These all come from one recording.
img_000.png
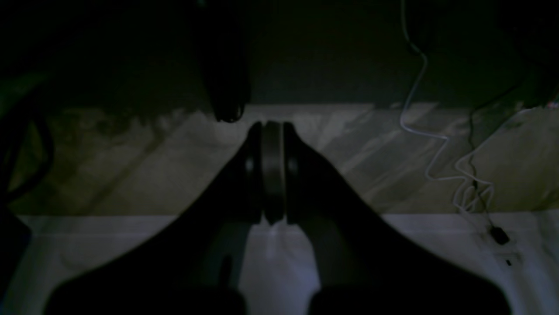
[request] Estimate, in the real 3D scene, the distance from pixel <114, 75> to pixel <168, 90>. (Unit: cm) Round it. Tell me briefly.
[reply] 14 centimetres or so.
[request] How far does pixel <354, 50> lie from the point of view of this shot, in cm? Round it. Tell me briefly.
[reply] 58 centimetres or so.
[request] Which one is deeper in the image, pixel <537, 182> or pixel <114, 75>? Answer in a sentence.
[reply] Pixel <537, 182> is further.
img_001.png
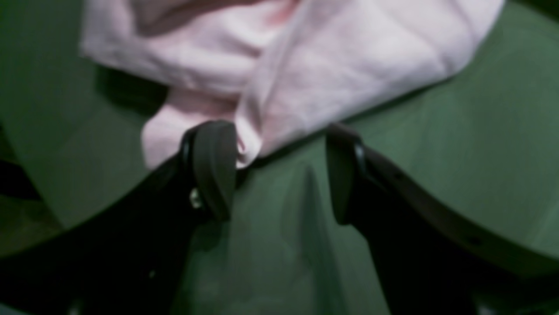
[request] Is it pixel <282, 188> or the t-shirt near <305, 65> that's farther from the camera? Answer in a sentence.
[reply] Pixel <282, 188> is the more distant one.
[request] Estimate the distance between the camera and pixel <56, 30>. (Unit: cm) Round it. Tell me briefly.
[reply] About 17 centimetres from the camera.
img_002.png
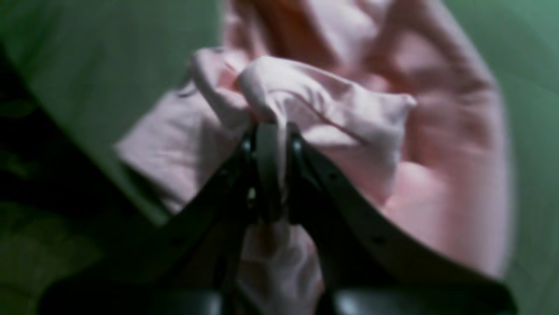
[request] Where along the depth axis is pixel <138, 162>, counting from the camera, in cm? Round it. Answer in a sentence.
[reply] I'd estimate 18 centimetres.
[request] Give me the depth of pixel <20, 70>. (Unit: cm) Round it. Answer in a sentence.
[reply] It's about 24 centimetres away.
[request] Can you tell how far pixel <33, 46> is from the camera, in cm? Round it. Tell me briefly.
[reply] 24 centimetres.
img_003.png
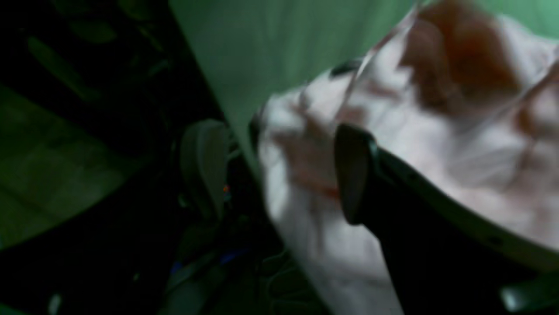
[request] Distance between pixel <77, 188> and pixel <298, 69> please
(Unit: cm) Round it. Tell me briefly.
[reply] Approximately 133 centimetres.
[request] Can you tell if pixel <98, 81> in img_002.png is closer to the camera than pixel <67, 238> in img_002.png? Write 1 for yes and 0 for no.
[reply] 1
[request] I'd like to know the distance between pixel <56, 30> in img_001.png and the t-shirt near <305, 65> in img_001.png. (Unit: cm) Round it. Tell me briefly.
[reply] Close to 19 centimetres.
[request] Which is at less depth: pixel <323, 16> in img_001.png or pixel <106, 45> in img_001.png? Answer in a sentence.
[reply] Pixel <323, 16> in img_001.png is nearer the lens.
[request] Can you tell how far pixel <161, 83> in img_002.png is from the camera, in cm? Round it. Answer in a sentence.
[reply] Its depth is about 23 centimetres.
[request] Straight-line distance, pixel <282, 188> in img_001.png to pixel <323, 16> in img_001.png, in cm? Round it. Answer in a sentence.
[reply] I get 9 centimetres.
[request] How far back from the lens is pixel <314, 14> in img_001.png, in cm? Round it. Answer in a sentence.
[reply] I'd say 11 centimetres.
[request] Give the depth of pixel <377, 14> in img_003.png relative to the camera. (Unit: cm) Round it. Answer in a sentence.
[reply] Pixel <377, 14> in img_003.png sits about 25 centimetres away.
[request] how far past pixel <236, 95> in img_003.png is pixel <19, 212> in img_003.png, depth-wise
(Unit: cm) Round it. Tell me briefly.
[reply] About 86 centimetres further away.
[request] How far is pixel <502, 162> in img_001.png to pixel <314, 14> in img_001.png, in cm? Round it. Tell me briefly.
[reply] Around 13 centimetres, point to point.
